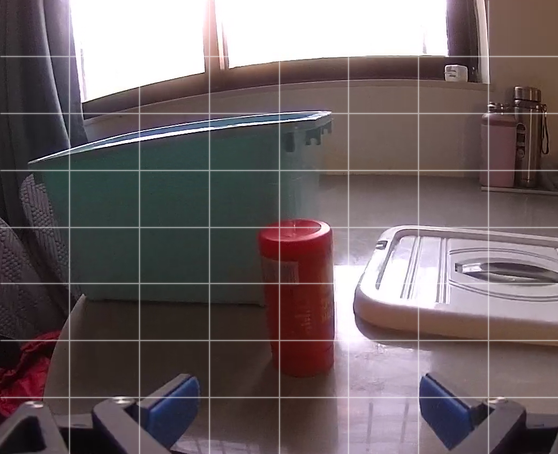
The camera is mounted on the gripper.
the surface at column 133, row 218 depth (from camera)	36cm
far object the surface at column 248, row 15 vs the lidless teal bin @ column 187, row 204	the surface at column 248, row 15
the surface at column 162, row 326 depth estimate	36cm
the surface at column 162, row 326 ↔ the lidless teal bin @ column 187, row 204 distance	12cm
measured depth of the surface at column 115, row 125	109cm
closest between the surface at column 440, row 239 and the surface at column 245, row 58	the surface at column 440, row 239
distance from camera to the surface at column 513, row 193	72cm
